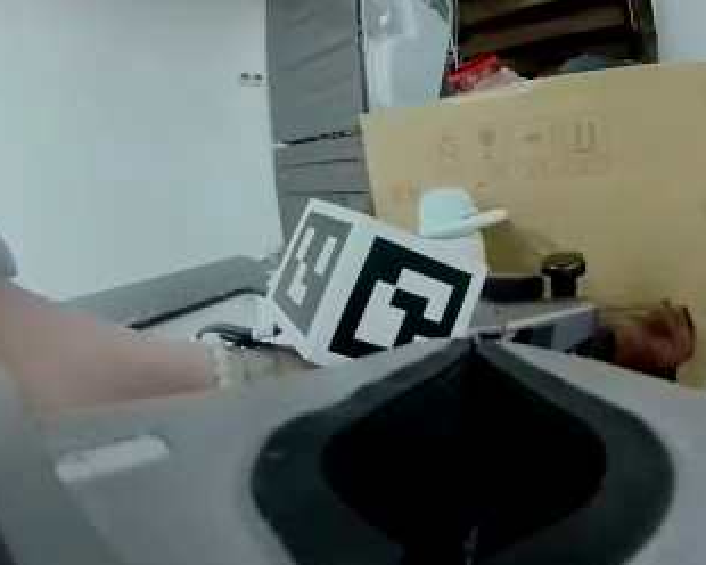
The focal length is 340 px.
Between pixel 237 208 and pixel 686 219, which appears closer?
pixel 686 219

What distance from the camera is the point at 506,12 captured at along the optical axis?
1461mm

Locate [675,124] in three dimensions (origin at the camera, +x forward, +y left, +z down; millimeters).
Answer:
(215, -312, -138)

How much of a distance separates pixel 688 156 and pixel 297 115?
1.060m

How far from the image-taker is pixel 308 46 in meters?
0.913

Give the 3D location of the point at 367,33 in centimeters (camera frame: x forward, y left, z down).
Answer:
(77.9, 0.0, -65.4)

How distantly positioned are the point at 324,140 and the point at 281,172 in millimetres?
266

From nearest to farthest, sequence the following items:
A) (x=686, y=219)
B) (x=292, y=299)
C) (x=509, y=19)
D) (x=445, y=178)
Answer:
1. (x=292, y=299)
2. (x=686, y=219)
3. (x=445, y=178)
4. (x=509, y=19)

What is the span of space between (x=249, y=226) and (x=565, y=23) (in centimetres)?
273.9

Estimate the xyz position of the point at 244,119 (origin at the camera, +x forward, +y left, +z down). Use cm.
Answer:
(257.1, 90.6, -119.7)

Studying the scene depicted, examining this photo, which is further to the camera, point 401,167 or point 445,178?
point 401,167

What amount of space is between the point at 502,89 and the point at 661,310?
0.317m

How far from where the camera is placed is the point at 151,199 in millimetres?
2333

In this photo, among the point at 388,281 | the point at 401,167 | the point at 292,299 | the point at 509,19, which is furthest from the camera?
the point at 509,19

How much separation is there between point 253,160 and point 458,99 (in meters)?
2.620

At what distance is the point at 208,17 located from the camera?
2124 millimetres

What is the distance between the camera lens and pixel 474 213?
36.9 cm

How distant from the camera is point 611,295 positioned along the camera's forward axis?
35.2 cm

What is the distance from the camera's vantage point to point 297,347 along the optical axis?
0.514 ft

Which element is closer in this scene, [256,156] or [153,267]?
[153,267]

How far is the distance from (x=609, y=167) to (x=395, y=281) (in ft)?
1.008

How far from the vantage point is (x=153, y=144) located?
223.8cm

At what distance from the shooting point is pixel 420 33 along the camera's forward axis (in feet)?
2.730
